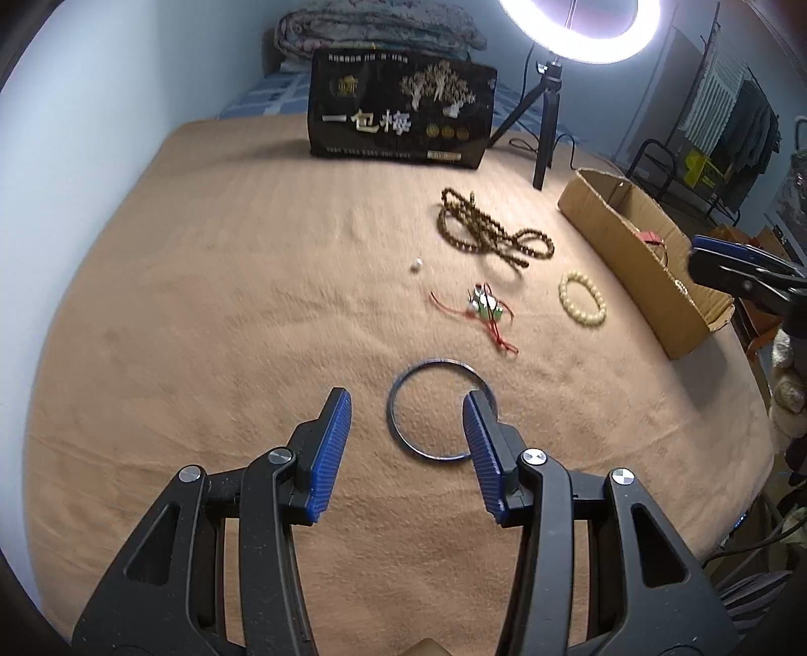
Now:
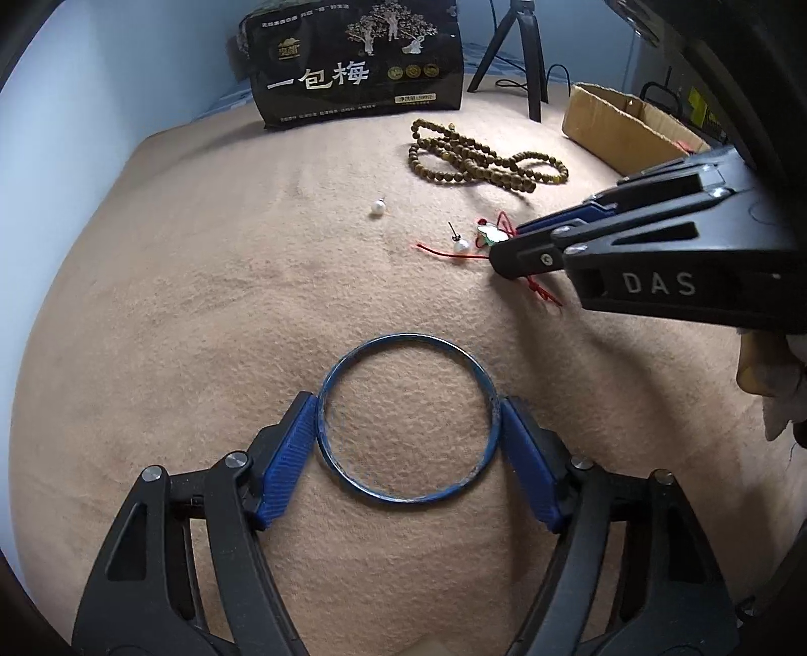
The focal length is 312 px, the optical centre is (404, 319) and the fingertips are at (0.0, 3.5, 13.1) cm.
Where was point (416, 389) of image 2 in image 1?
[441, 394]
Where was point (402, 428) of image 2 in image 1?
[432, 417]
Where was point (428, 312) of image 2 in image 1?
[450, 348]
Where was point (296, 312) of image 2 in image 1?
[362, 335]
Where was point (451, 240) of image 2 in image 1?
[467, 300]
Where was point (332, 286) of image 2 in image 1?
[387, 321]
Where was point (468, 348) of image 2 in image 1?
[476, 372]
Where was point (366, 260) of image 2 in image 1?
[410, 305]
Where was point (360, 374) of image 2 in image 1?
[407, 382]
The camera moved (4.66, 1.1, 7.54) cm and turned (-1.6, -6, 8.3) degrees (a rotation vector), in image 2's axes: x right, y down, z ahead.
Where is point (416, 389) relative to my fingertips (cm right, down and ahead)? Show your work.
Same point in image 1: (441, 394)
Lens distortion: small
Corrected for the turn = (441, 394) rotated by (1.6, 6, -8.3) degrees = (484, 378)
Shift in x = 484 - 416 = 68 px
Pixels from centre = 484 - 404 = 80 px
Depth = (focal length * move right - pixels from centre * move ahead) / shift = (312 * 4.66 - 80 * 7.54) / 68 = (1453.92 - 603.2) / 68 = 850.72 / 68 = 12.5 cm
Right of the camera = (x - centre x) * depth / focal length = (416 - 404) * 12.5 / 312 = 0.5 cm
Down from the camera = (y - centre y) * depth / focal length = (389 - 319) * 12.5 / 312 = 2.8 cm
From the fingertips = (right, down, depth) - fingertips = (0.5, 2.8, 12.5) - (0.0, 3.5, 13.1) = (0.5, -0.7, -0.6) cm
If I closed now, would that point be between the fingertips? yes
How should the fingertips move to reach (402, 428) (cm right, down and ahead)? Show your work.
Same point in image 1: (432, 417)
Lens distortion: small
Corrected for the turn = (432, 417) rotated by (1.6, 6, -8.3) degrees = (478, 402)
Shift in x = 478 - 402 = 76 px
Pixels from centre = 478 - 404 = 74 px
Depth = (focal length * move right - pixels from centre * move ahead) / shift = (312 * 4.66 - 74 * 7.54) / 76 = (1453.92 - 557.96) / 76 = 895.96 / 76 = 11.8 cm
Right of the camera: about -0.1 cm
Down from the camera: about 4.3 cm
From the fingertips = (right, down, depth) - fingertips = (-0.1, 4.3, 11.8) - (0.0, 3.5, 13.1) = (-0.1, 0.8, -1.3) cm
If I closed now, would that point be between the fingertips? yes
